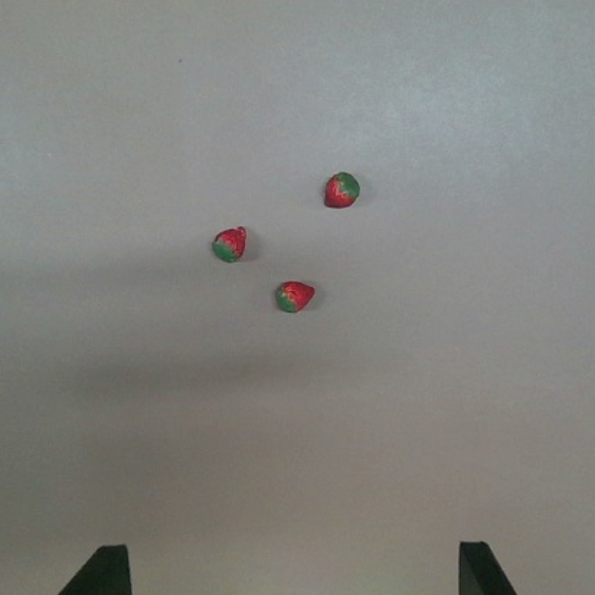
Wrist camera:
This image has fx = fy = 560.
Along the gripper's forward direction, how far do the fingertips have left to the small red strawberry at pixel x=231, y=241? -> 15.7 inches
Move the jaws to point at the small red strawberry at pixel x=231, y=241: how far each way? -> 3.3 inches to the left; 4.7 inches up
